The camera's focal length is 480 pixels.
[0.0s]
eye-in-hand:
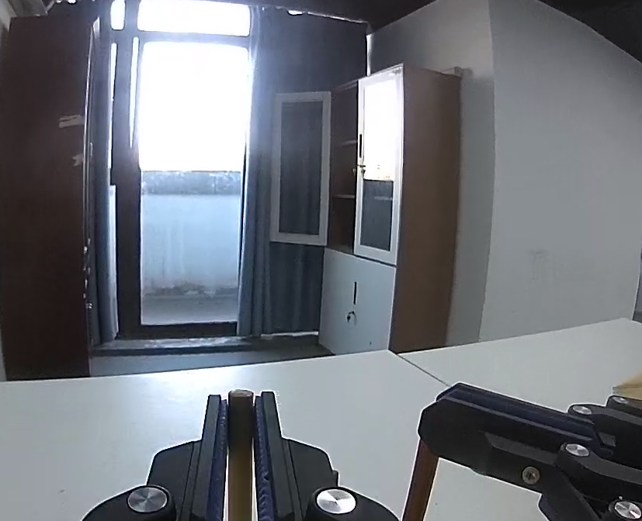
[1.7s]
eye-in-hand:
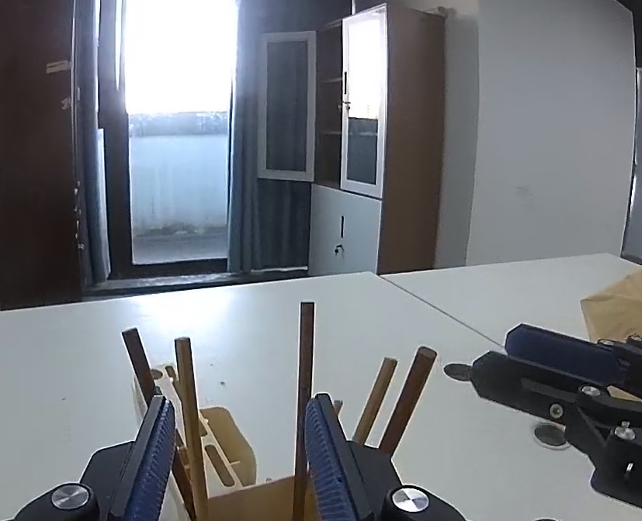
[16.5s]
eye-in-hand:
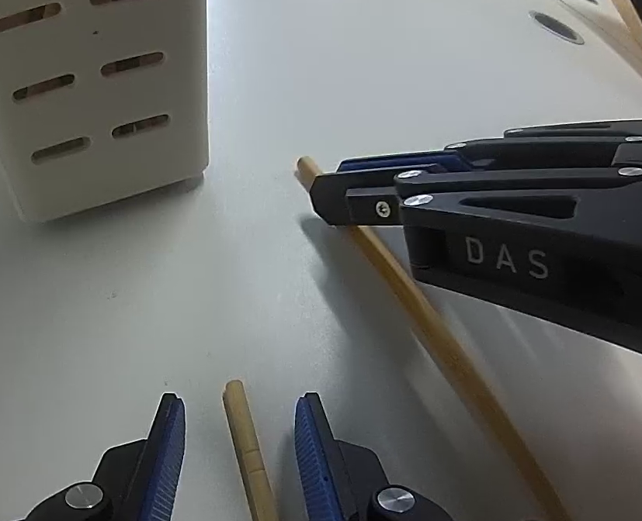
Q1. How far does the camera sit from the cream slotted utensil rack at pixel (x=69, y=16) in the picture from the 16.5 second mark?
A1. roughly 0.10 meters

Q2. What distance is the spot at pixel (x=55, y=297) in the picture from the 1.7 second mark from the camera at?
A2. roughly 2.03 meters

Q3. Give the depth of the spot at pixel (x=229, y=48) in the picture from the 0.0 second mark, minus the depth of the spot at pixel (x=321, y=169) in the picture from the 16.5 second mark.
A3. 2.80 meters

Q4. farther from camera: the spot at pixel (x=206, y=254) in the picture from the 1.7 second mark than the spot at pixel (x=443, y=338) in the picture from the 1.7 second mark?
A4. yes

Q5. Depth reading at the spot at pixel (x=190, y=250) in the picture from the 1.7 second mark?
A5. roughly 3.33 meters

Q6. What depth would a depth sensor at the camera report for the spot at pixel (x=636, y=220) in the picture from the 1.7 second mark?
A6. roughly 3.70 meters

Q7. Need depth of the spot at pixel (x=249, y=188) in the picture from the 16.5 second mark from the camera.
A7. roughly 0.19 meters

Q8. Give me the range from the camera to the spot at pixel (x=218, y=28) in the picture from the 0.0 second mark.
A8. roughly 2.95 meters

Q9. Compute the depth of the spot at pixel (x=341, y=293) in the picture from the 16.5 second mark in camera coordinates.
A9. roughly 0.16 meters

